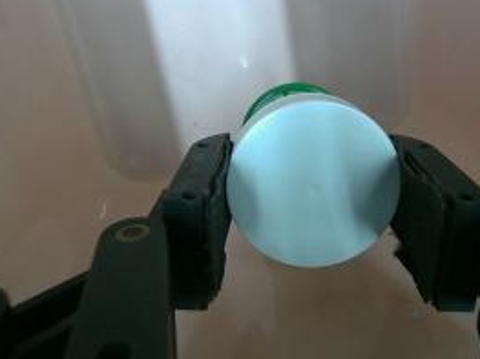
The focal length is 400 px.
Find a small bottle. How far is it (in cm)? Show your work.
Pixel: (313, 183)
Edge pixels: (284, 263), (342, 99)
Size in pixels = sqrt((342 - 284)^2 + (263 - 99)^2) = 174 px
Actual size: about 3.4 cm
Depth = focal length * actual size / size in pixels = 400 * 3.4 / 174 = 7.8 cm
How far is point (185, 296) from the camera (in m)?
0.07
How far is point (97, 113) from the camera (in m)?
0.17
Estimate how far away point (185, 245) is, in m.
0.07
